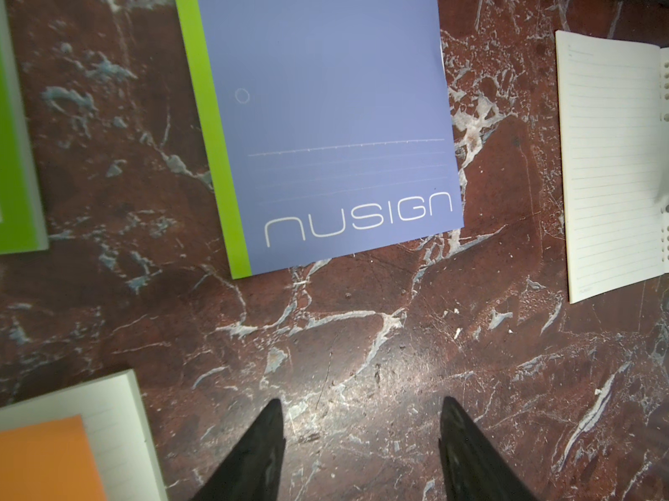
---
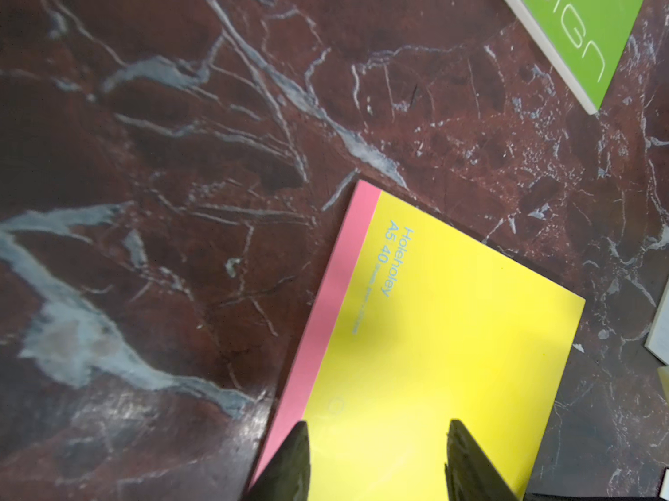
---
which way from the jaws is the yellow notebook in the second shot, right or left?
Right.
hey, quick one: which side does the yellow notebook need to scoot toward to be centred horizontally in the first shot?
Right.
